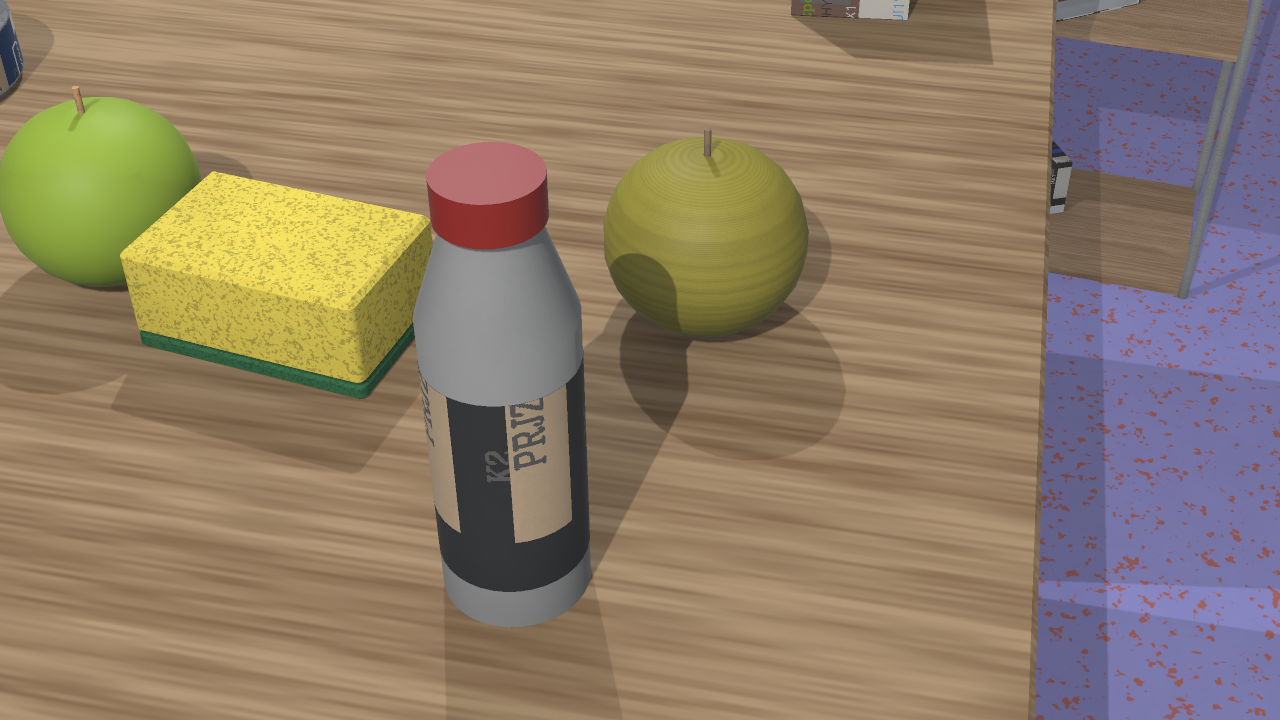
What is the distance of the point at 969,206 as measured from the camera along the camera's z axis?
63.8cm

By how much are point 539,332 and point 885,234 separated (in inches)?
10.12

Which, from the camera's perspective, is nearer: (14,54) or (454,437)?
(454,437)

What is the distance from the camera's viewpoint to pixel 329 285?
52.7 cm

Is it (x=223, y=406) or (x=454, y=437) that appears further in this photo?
(x=223, y=406)

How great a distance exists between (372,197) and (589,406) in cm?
16.4

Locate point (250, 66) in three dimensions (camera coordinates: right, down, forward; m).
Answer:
(-0.183, -0.138, 0.738)

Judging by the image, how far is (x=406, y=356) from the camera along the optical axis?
56.3 centimetres

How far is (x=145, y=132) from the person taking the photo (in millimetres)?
568

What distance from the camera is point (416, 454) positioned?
52.1 centimetres

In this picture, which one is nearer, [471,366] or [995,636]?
[471,366]

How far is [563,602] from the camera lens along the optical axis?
1.517 ft

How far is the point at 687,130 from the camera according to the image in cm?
68.8

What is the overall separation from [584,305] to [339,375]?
0.323ft

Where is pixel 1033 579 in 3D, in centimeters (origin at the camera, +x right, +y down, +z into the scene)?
(11.9, 6.6, 47.5)

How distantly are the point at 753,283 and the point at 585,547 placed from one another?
12.1 centimetres

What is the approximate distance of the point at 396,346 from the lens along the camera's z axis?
1.831ft

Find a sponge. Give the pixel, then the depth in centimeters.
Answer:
(280, 282), 52.8 centimeters
